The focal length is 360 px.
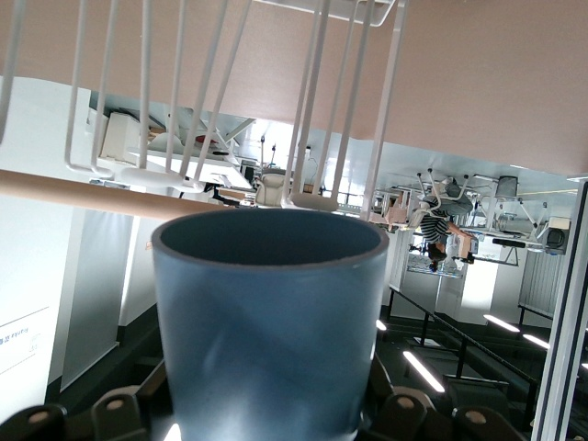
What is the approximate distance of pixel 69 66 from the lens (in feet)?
1.610

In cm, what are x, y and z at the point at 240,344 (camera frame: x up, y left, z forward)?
(-3.1, 1.5, 9.3)

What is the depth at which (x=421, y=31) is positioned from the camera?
0.277 m

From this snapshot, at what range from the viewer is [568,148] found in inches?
20.47

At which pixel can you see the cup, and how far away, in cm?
[271, 322], 9.1 cm

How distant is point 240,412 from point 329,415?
0.087ft

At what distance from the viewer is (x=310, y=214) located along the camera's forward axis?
140mm

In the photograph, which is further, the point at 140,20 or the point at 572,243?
the point at 572,243

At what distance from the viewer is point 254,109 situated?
56.9 cm

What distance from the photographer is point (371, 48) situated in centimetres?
31.3

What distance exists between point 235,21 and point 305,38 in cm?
6.2

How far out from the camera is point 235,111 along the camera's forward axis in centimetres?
59.9

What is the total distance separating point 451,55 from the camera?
1.005 ft

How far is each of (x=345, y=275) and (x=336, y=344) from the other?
0.021 m

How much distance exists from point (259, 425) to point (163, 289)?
47mm

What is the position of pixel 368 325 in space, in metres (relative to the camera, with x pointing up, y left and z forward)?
(-0.030, -0.022, 0.107)

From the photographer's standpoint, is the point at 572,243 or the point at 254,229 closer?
the point at 254,229

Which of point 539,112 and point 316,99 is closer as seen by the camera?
point 539,112
